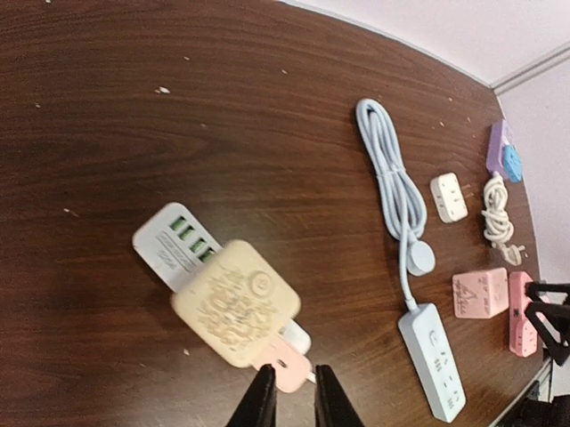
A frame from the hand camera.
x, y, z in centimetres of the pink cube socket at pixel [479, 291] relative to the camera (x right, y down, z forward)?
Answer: (24.0, 8.9, 32.7)
